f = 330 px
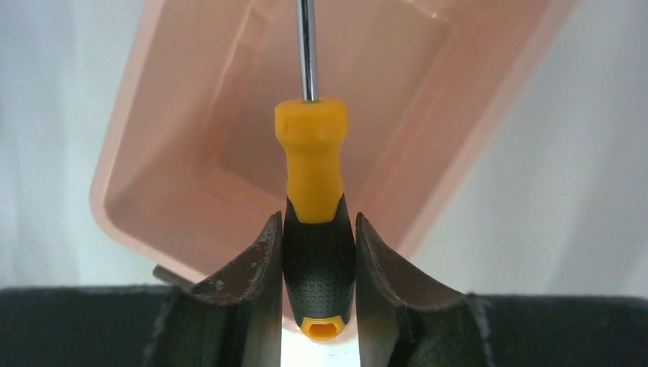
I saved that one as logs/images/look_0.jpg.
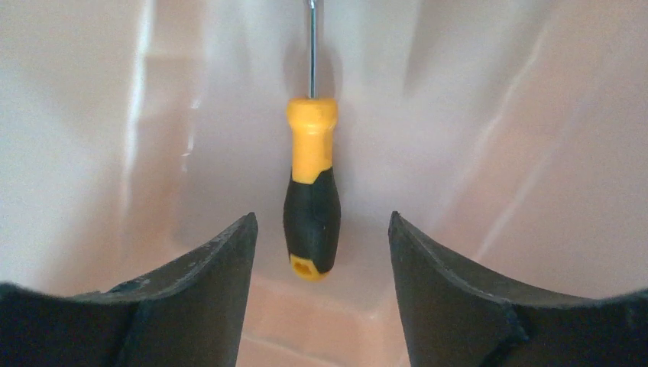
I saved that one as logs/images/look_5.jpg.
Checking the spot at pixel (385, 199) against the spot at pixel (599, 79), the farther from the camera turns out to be the spot at pixel (385, 199).
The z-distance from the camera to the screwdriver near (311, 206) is 17.5 centimetres.
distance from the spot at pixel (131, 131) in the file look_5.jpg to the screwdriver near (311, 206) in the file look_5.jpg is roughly 10.4 centimetres
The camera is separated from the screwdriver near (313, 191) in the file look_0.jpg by 12.0 centimetres.
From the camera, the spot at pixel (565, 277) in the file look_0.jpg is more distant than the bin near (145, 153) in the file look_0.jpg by 9.5 centimetres.
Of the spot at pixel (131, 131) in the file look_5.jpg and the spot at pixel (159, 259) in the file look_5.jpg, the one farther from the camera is the spot at pixel (159, 259) in the file look_5.jpg.
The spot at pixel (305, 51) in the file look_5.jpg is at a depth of 16.8 centimetres.
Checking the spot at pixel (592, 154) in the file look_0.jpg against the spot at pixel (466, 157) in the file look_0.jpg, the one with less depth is the spot at pixel (466, 157) in the file look_0.jpg.
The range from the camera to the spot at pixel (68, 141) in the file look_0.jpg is 38.0 centimetres.
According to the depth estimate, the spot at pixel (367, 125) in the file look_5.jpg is 18.3 centimetres from the camera.
